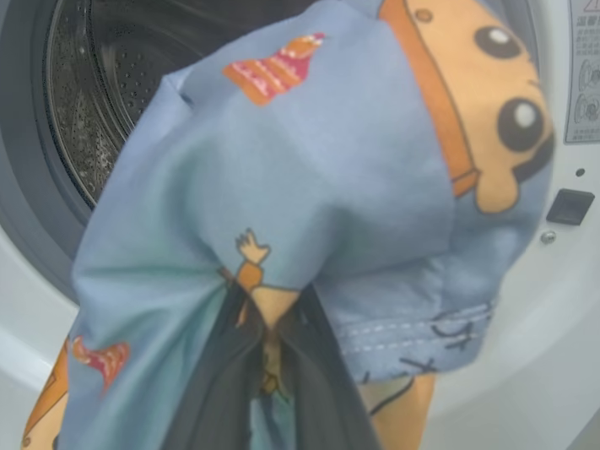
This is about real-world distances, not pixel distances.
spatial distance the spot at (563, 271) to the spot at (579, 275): 9 mm
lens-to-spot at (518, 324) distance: 287 mm
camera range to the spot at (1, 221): 242 mm
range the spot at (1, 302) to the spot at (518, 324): 352 mm
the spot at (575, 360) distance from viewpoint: 289 mm
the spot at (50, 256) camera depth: 261 mm
